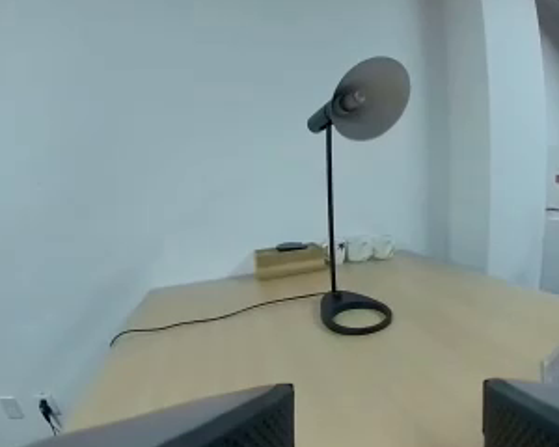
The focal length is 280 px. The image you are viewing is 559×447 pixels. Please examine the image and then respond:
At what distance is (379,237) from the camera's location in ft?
3.302

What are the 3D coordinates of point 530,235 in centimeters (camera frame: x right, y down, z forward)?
(119.9, 4.4, 100.6)

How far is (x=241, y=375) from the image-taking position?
43.2 cm

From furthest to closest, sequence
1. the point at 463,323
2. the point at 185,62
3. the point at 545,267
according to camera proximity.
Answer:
the point at 545,267, the point at 185,62, the point at 463,323

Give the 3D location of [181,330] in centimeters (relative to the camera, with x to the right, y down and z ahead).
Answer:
(-22.4, 22.9, 62.1)

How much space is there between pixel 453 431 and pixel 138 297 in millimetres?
1013

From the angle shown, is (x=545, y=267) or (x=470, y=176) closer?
(x=470, y=176)

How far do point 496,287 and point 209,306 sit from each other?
0.762 meters

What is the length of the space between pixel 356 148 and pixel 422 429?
99.2 centimetres

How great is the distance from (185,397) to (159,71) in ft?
3.128

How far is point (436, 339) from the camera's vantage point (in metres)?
0.416

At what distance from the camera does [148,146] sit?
3.101ft

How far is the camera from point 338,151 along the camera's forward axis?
105.1 centimetres

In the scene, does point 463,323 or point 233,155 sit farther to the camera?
point 233,155

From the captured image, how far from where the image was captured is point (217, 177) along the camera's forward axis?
3.259 ft

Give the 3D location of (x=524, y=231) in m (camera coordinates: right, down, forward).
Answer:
(1.139, 0.025, 0.992)

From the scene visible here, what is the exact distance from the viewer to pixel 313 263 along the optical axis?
0.951m

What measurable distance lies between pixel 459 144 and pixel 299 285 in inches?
37.60

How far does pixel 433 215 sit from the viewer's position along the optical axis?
1.157 m

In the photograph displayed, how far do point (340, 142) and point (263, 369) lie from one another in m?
0.861

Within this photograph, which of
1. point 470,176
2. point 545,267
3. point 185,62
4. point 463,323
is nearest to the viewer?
point 463,323

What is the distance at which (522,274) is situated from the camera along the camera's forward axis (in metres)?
1.021
